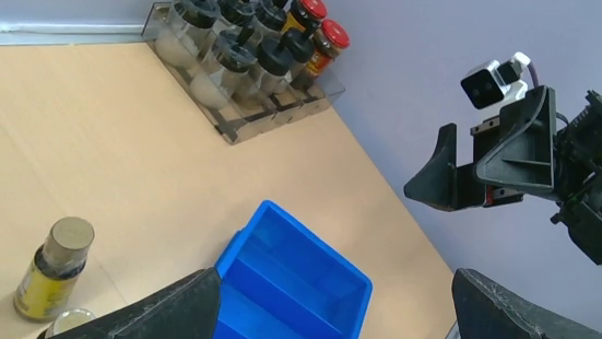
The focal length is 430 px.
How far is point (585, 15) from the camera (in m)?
0.683
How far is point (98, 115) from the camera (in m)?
0.556
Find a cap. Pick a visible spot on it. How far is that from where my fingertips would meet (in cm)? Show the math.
Where the fingertips would meet: at (335, 274), depth ≈ 14.9 cm
Cap: at (192, 3), depth ≈ 60.3 cm
Ahead = object depth - fingertip depth = 60.3 - 14.9 = 45.4 cm
Right of the fingertips ≈ -22.2 cm
Down from the fingertips ≈ -33.6 cm
Total distance = √(ahead² + right² + down²) = √(45.4² + (-22.2)² + (-33.6)²) = 60.7 cm
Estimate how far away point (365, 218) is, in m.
0.820
